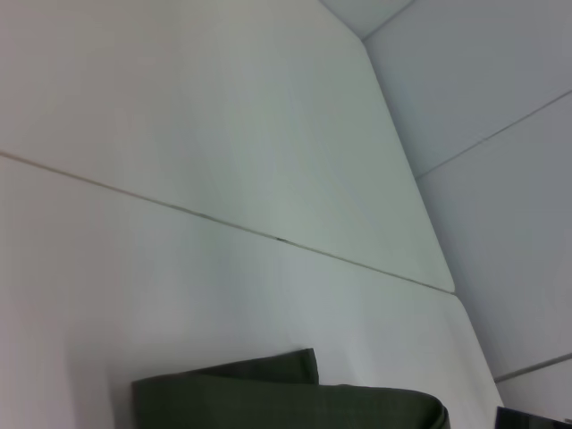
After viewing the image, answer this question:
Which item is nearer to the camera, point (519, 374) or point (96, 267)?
point (96, 267)

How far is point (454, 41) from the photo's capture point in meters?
1.008

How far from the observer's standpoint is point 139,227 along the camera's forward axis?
1.352 ft

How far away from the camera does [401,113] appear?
3.462 ft

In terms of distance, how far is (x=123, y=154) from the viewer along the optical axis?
43.6 centimetres

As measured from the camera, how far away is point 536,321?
840mm

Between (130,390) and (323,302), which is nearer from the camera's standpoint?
(130,390)

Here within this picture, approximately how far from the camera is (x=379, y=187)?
0.844 meters

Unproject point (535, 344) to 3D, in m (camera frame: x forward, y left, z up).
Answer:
(0.835, -0.388, -0.192)

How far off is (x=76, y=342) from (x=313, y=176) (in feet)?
1.344

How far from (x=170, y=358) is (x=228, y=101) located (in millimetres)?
318

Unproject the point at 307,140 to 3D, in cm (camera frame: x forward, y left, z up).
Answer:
(71.5, -3.6, 10.2)

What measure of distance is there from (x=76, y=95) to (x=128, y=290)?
162 mm

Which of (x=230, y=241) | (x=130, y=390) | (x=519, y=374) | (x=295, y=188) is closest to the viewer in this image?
(x=130, y=390)

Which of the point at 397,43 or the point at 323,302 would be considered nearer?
the point at 323,302

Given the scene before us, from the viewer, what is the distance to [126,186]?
42.1 cm

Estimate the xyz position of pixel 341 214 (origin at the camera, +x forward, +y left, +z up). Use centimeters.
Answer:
(69.8, -7.9, 0.5)

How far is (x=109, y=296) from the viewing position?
1.187 feet

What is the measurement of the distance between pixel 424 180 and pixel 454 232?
113 mm

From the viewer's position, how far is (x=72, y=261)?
1.158 ft

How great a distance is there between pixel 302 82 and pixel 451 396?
1.545 ft

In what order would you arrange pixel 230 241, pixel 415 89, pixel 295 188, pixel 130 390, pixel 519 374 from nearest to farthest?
pixel 130 390, pixel 230 241, pixel 295 188, pixel 519 374, pixel 415 89

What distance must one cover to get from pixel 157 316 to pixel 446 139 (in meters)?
0.748
